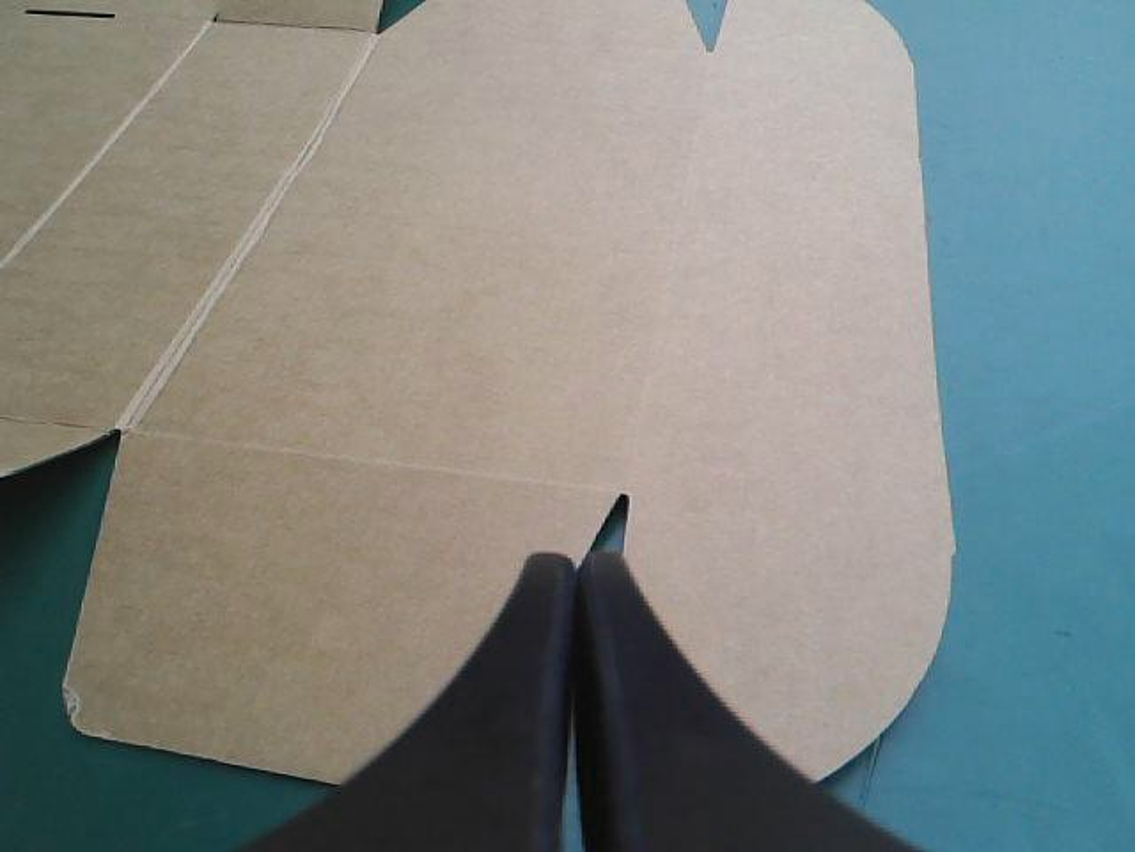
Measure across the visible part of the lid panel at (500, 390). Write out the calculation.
True span ≈ 27.6 cm
Endpoints: (164, 390), (935, 390)
Span in pixels = 935 - 164 = 771 px
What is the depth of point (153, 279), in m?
0.359
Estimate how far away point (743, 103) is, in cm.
42.3
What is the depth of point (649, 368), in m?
0.320
